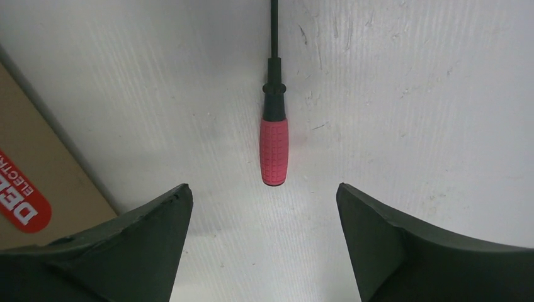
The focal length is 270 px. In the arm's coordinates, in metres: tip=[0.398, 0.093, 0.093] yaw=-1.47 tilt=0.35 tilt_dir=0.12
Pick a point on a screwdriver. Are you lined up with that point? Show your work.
Screwdriver: at (273, 127)
Spot straight below the gripper: (265, 138)
Offset right in the image: about 0.006 m
Offset up in the image: about 0.008 m
Image right, in the arm's axes = (cos(yaw), sin(yaw)) = (cos(-1.47), sin(-1.47)) = (0.101, -0.995)
Image up, in the arm's axes = (-sin(yaw), cos(yaw)) = (0.995, 0.101)
Move = offset right * image right + offset up * image up = 0.006 * (0.101, -0.995) + 0.008 * (0.995, 0.101) = (0.009, -0.005) m
New position = tip + move = (0.398, 0.093) + (0.009, -0.005) = (0.407, 0.088) m
Distance to move = sqrt(0.009^2 + (-0.005)^2) = 0.010 m
Lined up (within 0.02 m)? 0.010 < 0.02, so yes
